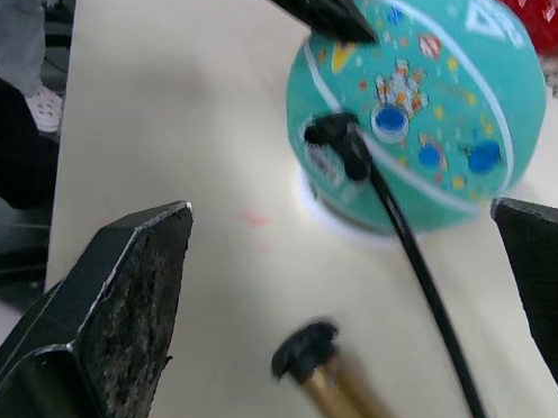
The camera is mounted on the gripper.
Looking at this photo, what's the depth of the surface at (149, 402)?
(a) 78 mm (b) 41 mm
a
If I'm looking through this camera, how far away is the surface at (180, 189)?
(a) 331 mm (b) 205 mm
a
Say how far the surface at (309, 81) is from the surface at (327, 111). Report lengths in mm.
21 mm.
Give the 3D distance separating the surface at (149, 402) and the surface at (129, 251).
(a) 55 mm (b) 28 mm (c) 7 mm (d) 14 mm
b
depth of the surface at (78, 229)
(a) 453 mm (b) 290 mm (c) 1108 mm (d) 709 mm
b
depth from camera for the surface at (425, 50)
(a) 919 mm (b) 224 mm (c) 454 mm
b
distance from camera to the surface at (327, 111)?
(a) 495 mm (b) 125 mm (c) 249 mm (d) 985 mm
c
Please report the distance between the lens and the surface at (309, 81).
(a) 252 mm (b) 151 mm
a
